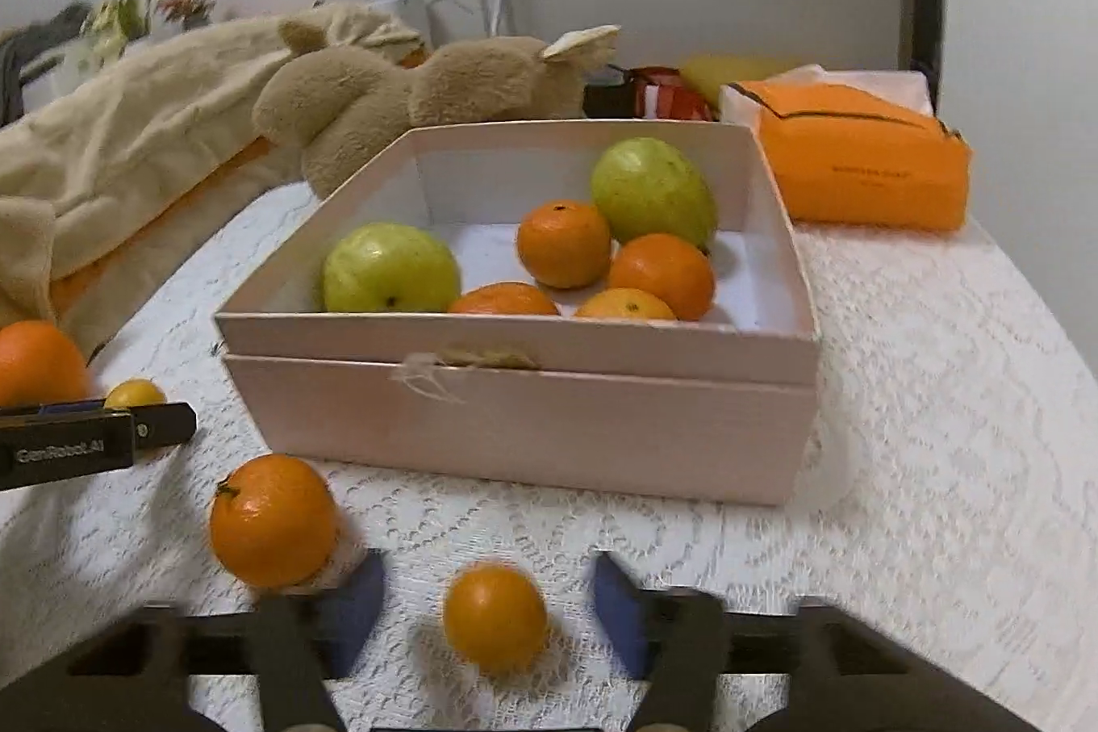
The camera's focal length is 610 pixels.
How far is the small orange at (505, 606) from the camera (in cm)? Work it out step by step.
True size ≈ 2.6 cm
Opposite edges: (462, 661), (530, 575)
Size in the image = √((530 − 462)² + (661 − 575)²) = 110 px
Depth = focal length × true size ÷ size in the image = 610 × 2.6 ÷ 110 = 14.4 cm
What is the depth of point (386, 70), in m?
0.36
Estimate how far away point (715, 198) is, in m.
0.30
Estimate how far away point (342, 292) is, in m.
0.23
